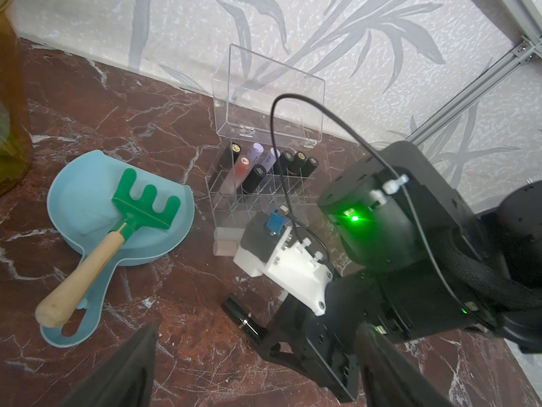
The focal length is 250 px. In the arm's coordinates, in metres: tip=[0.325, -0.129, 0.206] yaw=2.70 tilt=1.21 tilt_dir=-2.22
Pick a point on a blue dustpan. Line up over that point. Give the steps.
Blue dustpan: at (72, 192)
Going straight down, the gripper lands at: (154, 386)
Gap right in the image ≈ -0.130 m
Gap up in the image ≈ 0.162 m
Image right, in the arm's axes = (cos(yaw), sin(yaw)) = (cos(2.70), sin(2.70)) = (-0.904, 0.427)
Image up, in the arm's axes = (-sin(yaw), cos(yaw)) = (-0.427, -0.904)
Move = gap right × image right + gap up × image up = -0.130 × (-0.904, 0.427) + 0.162 × (-0.427, -0.904) = (0.048, -0.202) m
Goal = tip + move = (0.325, -0.129) + (0.048, -0.202) = (0.373, -0.331) m
Length of the move = √(0.048² + (-0.202)²) = 0.208 m
Lined up before the move (within 0.02 m)? 0.208 ≥ 0.02, so no
